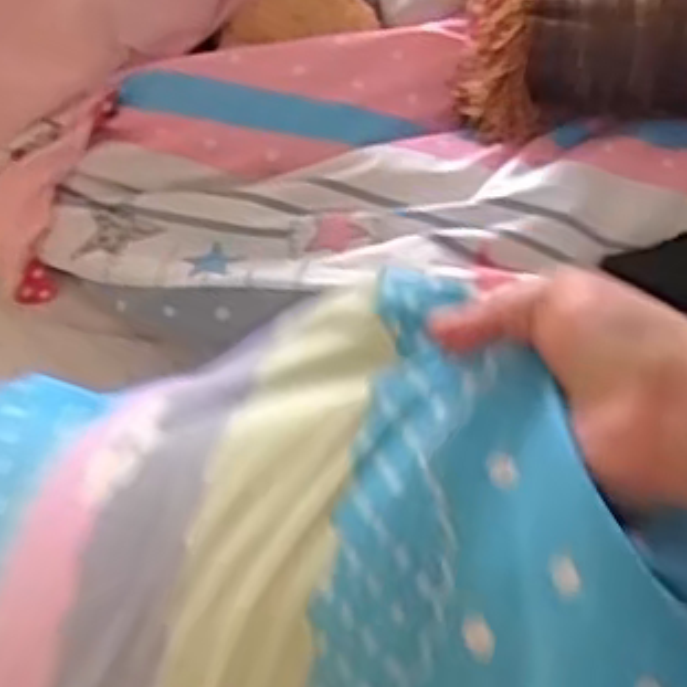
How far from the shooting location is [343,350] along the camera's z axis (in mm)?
511

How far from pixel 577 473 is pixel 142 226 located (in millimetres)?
583

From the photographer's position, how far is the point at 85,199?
994 mm

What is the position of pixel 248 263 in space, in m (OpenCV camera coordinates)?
(-0.068, -0.059, 0.920)

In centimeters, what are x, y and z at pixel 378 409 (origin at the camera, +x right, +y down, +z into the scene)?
(1.4, 2.4, 48.6)

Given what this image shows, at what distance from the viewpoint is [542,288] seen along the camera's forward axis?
0.461 m

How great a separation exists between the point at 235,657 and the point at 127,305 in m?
0.500

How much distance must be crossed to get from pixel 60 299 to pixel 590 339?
2.092 ft

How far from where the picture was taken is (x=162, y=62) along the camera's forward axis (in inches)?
37.58

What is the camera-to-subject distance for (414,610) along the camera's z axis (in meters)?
0.453

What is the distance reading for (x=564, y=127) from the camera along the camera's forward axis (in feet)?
3.305

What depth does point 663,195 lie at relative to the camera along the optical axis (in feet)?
3.155

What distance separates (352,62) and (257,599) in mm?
568

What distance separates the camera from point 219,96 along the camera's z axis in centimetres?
95.3

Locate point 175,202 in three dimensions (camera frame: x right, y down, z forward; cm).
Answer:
(-12.6, -10.8, 95.7)

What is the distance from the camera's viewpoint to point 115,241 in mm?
964
